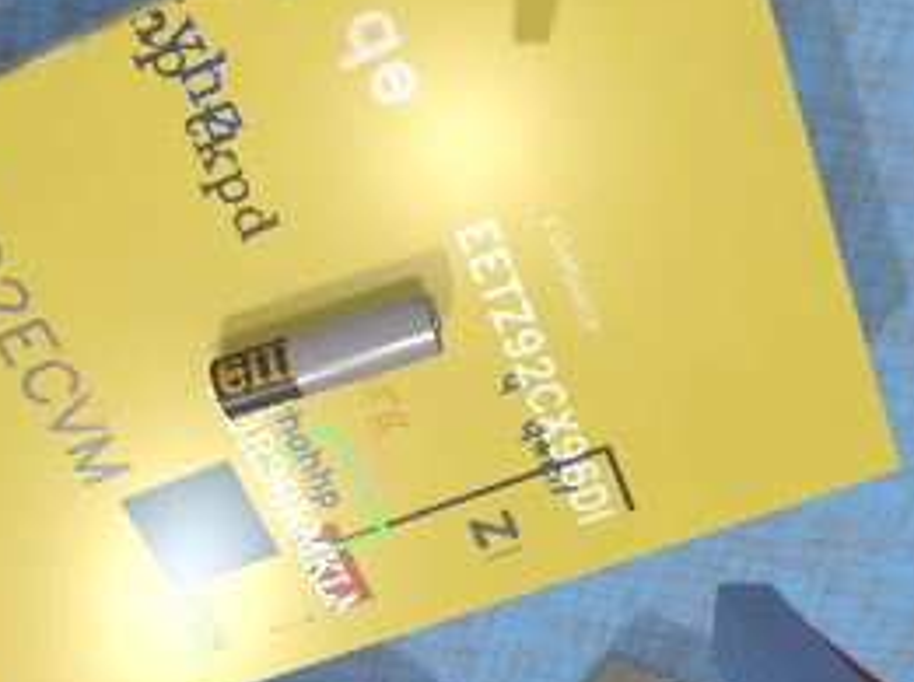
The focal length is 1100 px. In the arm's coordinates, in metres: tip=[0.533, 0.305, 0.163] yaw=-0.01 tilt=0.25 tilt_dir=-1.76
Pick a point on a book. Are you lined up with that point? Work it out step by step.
Book: pixel (285, 183)
Where the gripper would land: (355, 208)
Gap right in the picture ≈ -0.015 m
Gap up in the picture ≈ 0.006 m
Picture right, in the arm's axes = (cos(yaw), sin(yaw)) = (cos(-0.01), sin(-0.01)) = (1.000, -0.010)
Picture up, in the arm's axes = (-sin(yaw), cos(yaw)) = (0.010, 1.000)
Move = gap right · picture right + gap up · picture up = -0.015 · (1.000, -0.010) + 0.006 · (0.010, 1.000) = (-0.015, 0.006) m
Goal = tip + move = (0.533, 0.305) + (-0.015, 0.006) = (0.518, 0.311) m
Length of the move = √((-0.015)² + 0.006²) = 0.016 m
Lined up (within 0.02 m)? 0.016 < 0.02, so yes
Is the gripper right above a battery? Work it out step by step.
Battery: pixel (327, 354)
Where the gripper would land: (355, 208)
Gap right in the picture ≈ -0.006 m
Gap up in the picture ≈ -0.028 m
Picture right, in the arm's axes = (cos(yaw), sin(yaw)) = (cos(-0.01), sin(-0.01)) = (1.000, -0.010)
Picture up, in the arm's axes = (-sin(yaw), cos(yaw)) = (0.010, 1.000)
Move = gap right · picture right + gap up · picture up = -0.006 · (1.000, -0.010) + (-0.028) · (0.010, 1.000) = (-0.006, -0.028) m
Goal = tip + move = (0.533, 0.305) + (-0.006, -0.028) = (0.527, 0.277) m
Length of the move = √((-0.006)² + (-0.028)²) = 0.029 m
Lined up (within 0.02 m)? 0.029 ≥ 0.02, so no
